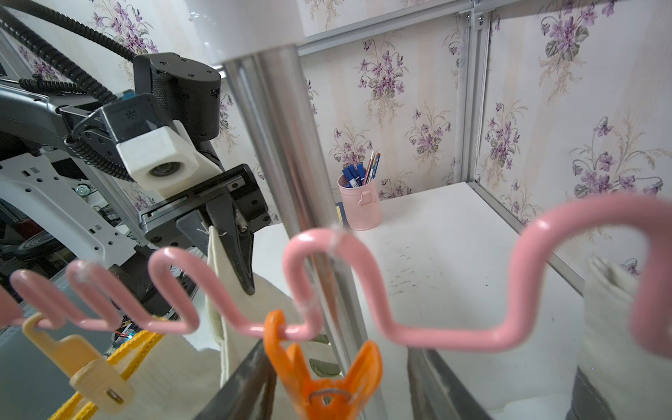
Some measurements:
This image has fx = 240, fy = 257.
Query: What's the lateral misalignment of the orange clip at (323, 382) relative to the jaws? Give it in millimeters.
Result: 6 mm to the left.
